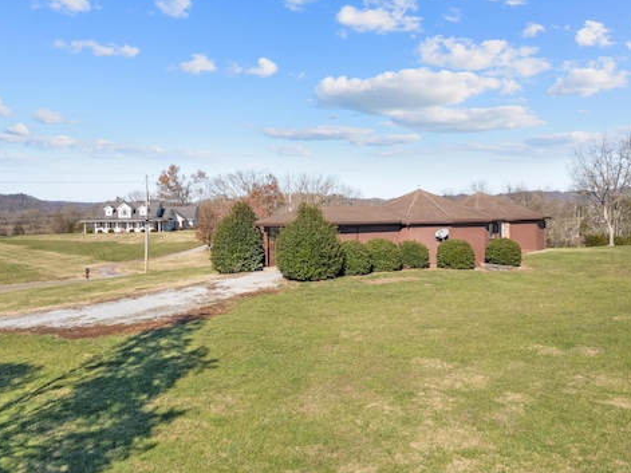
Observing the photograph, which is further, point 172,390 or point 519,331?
point 519,331

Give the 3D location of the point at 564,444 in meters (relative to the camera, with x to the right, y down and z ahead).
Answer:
(3.56, 2.96, 6.38)

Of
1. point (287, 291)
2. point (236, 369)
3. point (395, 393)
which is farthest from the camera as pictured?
point (287, 291)

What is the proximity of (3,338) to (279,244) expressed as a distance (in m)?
11.5

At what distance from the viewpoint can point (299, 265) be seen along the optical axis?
20268 mm

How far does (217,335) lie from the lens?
40.1ft

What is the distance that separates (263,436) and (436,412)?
2923 mm

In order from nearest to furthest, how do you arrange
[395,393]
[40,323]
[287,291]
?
[395,393] < [40,323] < [287,291]

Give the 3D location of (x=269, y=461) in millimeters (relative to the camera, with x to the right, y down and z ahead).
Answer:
(-641, 3184, 6354)

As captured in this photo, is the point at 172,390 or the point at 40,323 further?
the point at 40,323

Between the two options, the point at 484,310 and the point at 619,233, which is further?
the point at 619,233

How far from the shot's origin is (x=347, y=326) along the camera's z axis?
12.9 meters

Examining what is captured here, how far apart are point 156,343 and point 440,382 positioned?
723cm

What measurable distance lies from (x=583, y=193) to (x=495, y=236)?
873 inches

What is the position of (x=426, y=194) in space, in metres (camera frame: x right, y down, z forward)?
(7.03, -2.61, 28.00)

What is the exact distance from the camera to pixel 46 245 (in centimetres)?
5379

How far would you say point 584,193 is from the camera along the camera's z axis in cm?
4461

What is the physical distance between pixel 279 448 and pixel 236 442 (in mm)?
707

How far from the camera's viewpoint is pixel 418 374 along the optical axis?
364 inches

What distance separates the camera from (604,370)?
897 cm

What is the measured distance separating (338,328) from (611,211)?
41156 millimetres

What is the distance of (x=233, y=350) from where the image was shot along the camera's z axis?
1108cm

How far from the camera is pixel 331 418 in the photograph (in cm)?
752
